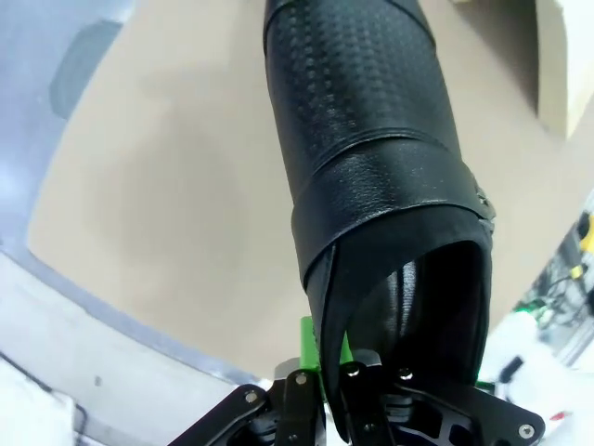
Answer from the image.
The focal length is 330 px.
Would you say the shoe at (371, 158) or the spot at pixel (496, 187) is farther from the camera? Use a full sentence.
Of the shoe at (371, 158) and the spot at pixel (496, 187), the more distant from the viewpoint is the spot at pixel (496, 187).
